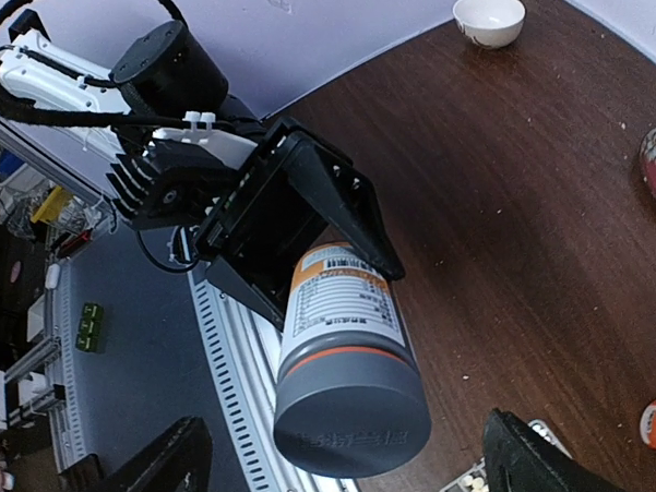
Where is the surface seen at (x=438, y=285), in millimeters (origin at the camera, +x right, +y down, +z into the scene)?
(123, 44, 401)

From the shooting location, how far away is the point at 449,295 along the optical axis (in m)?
0.39

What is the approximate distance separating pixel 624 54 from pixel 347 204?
60.9 cm

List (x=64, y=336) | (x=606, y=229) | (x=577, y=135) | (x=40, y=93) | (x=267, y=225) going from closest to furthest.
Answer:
1. (x=267, y=225)
2. (x=40, y=93)
3. (x=606, y=229)
4. (x=577, y=135)
5. (x=64, y=336)

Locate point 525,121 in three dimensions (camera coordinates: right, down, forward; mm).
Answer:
(269, -170, 437)

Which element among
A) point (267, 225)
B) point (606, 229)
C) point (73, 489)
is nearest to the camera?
point (267, 225)

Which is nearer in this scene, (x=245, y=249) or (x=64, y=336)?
(x=245, y=249)

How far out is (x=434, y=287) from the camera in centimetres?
40.1

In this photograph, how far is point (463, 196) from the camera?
16.93 inches

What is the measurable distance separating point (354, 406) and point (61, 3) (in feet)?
2.08

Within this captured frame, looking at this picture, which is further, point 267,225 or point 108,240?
point 108,240

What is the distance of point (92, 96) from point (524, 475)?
0.37m

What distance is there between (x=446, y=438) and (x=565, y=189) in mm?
319

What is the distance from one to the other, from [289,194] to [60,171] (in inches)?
24.08

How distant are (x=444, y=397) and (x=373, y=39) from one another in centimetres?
61.9

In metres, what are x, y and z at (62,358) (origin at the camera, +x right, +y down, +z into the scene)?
(-0.535, 0.226, 0.590)

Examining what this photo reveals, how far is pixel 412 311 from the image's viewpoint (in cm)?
40.0

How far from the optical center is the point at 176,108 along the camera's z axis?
211 millimetres

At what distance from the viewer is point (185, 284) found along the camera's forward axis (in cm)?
53.5

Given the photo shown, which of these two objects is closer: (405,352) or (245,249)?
(405,352)

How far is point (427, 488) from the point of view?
0.32m

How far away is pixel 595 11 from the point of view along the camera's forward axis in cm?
46.8

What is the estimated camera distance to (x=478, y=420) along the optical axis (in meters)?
0.33
